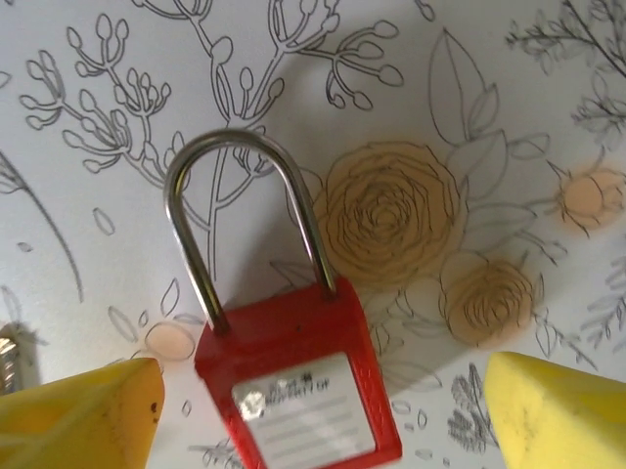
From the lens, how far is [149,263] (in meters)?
0.09

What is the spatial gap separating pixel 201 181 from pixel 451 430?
106 mm

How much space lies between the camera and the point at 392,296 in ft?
0.34

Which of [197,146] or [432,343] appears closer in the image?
[197,146]

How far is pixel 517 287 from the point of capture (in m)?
0.11

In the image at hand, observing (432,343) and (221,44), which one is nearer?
(221,44)

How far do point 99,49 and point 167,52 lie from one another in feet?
0.05

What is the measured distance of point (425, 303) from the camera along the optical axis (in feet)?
0.34

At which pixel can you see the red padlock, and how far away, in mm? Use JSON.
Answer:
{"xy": [298, 392], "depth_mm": 86}

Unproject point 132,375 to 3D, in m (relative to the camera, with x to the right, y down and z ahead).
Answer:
(-0.040, 0.030, 0.082)

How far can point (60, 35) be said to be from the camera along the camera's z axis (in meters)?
0.08

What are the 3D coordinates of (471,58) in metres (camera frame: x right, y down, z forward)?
(0.036, -0.041, 0.087)

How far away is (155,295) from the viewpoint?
0.316 ft

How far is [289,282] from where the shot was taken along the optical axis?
99mm

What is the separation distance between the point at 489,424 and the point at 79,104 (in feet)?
0.47

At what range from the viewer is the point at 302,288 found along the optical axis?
3.89 inches

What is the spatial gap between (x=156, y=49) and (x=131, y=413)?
78mm
